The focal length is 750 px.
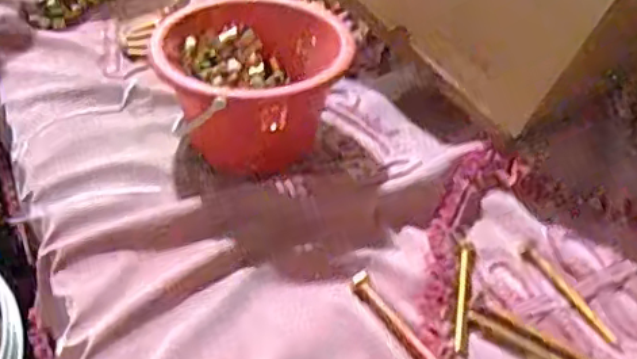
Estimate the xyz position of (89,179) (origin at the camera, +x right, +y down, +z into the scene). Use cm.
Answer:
(-20.4, 0.0, 65.8)

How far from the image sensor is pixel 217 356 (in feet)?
1.79

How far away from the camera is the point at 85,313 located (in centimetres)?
57.7

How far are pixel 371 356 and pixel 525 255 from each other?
0.595ft

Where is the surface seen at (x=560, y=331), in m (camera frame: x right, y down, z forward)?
(0.187, 0.116, 0.615)

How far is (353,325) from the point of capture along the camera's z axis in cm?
58.0

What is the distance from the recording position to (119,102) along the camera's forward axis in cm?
72.6

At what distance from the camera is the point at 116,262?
601 mm

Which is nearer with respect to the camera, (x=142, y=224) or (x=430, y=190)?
(x=142, y=224)

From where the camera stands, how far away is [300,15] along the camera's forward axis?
0.72 m

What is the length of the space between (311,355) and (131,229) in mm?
179

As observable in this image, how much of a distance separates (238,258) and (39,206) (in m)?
0.18

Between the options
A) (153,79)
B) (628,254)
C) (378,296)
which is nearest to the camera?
(378,296)

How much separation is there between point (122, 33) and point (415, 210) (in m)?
0.37

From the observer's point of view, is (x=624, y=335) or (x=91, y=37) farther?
(x=91, y=37)

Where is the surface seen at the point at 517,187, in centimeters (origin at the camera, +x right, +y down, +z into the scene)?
(17.6, 0.6, 68.8)

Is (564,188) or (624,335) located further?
(564,188)

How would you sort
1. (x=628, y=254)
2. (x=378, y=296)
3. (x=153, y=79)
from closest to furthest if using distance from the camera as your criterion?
(x=378, y=296) → (x=628, y=254) → (x=153, y=79)

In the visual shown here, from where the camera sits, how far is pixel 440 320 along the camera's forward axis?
59.8 cm

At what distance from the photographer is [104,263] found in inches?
23.59

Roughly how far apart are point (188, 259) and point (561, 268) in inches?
12.28

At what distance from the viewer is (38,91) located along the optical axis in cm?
73.0

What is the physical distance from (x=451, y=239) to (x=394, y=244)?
0.05 m
